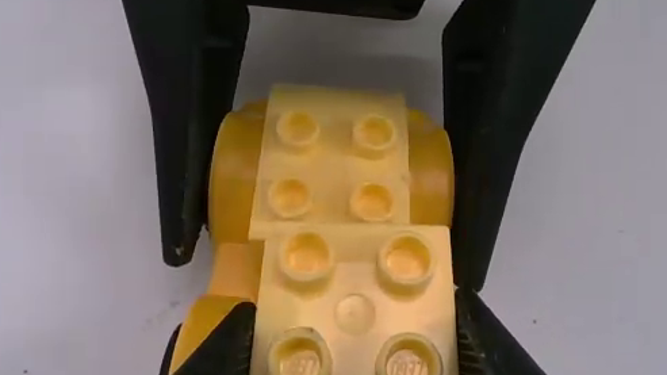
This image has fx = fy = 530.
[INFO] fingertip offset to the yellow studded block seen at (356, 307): 0 centimetres right / 1 centimetre up / 1 centimetre back
